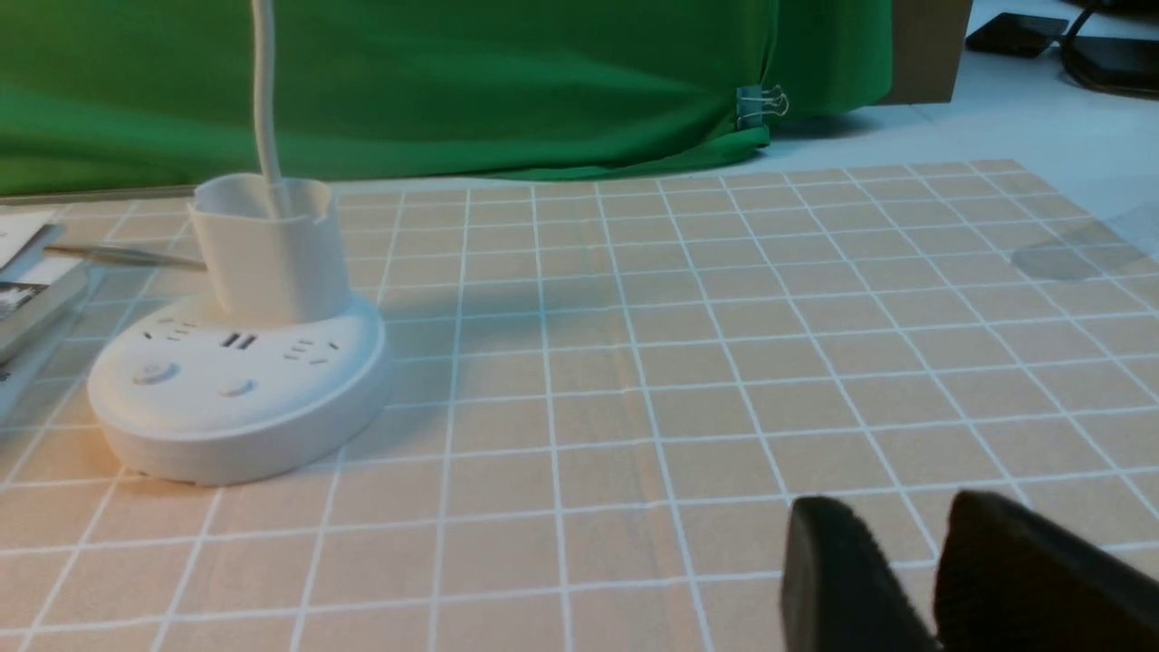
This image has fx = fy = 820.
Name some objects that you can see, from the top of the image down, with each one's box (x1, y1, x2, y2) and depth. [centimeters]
1. green cloth: [0, 0, 890, 195]; 58.7 cm
2. black plastic object: [965, 13, 1068, 59]; 92.7 cm
3. black plastic object: [1070, 36, 1159, 91]; 81.8 cm
4. metal binder clip: [737, 85, 790, 130]; 65.0 cm
5. book: [0, 212, 88, 362]; 42.6 cm
6. white round plastic device: [87, 293, 393, 485]; 36.1 cm

